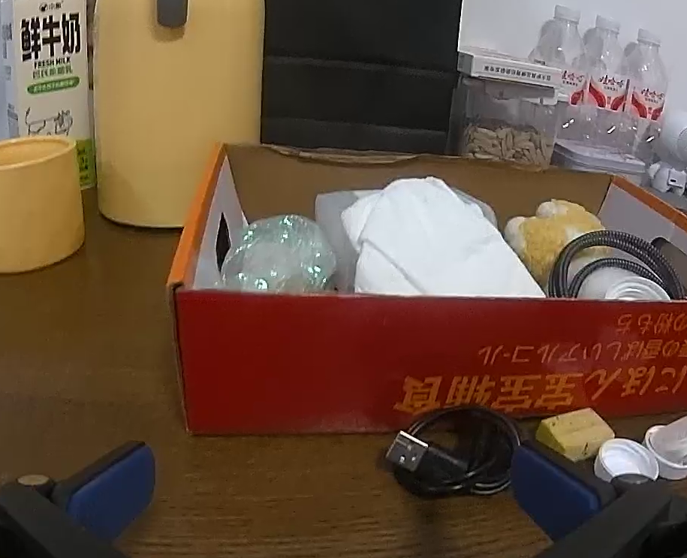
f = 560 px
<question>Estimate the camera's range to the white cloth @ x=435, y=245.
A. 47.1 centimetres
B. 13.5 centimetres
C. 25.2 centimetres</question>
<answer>C</answer>
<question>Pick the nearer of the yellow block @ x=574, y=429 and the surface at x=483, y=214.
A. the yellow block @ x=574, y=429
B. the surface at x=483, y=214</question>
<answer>A</answer>
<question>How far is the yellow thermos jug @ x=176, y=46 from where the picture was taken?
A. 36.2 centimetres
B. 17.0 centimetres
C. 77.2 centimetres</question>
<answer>A</answer>
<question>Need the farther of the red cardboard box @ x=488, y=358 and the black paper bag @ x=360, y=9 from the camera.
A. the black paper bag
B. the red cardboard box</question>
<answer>A</answer>
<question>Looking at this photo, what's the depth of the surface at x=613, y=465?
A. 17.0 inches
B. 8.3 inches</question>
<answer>B</answer>
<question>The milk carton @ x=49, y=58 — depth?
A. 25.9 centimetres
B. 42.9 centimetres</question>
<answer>B</answer>
